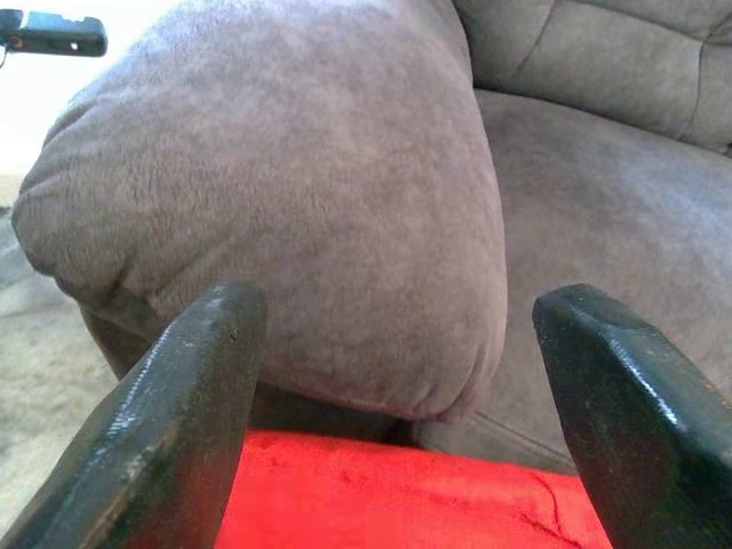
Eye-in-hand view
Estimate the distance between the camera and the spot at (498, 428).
Around 327 mm
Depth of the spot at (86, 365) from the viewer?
Around 711 mm
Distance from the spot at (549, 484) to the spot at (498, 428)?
Around 82 mm
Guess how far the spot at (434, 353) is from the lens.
Around 228 mm
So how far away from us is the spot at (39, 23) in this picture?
Around 596 mm
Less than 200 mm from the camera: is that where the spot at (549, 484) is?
Nope
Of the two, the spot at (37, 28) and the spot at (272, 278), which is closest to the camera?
The spot at (272, 278)
